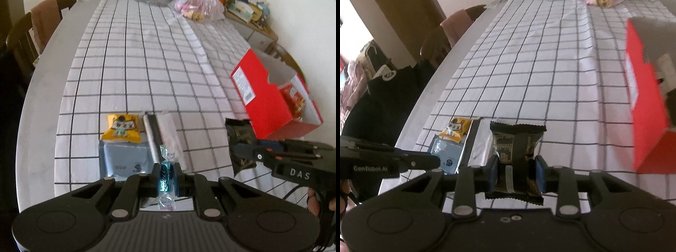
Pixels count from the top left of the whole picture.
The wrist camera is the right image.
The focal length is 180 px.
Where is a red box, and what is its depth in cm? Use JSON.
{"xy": [648, 107], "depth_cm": 15.4}
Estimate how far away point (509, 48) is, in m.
0.436
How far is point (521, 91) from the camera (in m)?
0.329
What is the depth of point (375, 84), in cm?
59.2
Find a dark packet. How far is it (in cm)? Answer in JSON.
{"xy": [516, 145], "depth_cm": 13.1}
